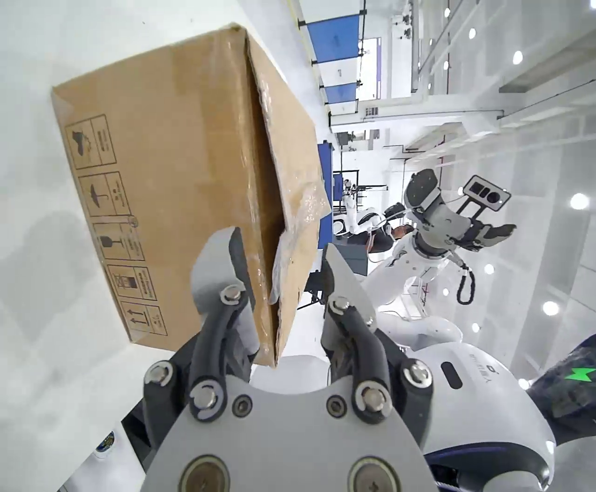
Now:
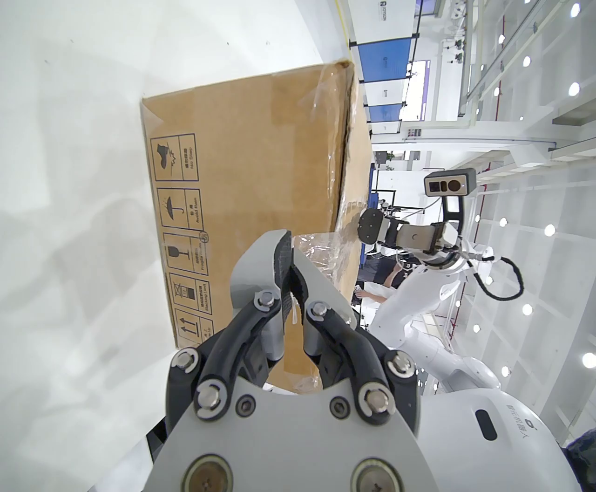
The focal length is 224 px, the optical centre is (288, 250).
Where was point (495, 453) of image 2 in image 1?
[461, 400]
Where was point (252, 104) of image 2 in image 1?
[154, 77]
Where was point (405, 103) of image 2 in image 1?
[360, 82]
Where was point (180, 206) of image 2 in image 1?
[104, 192]
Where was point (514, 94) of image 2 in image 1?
[462, 67]
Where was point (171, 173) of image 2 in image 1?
[89, 159]
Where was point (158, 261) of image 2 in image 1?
[94, 255]
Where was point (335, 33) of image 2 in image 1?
[281, 12]
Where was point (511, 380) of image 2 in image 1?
[482, 335]
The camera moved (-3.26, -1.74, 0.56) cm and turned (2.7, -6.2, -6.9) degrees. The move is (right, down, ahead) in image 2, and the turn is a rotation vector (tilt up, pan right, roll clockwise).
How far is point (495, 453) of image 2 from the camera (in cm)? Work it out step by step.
Match in image 1: (461, 400)
Lens distortion: too large to triangulate
Depth by eye ≈ 35.8 cm
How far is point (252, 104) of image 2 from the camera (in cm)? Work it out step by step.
Match in image 1: (154, 77)
Lens distortion: too large to triangulate
Depth by eye ≈ 14.1 cm
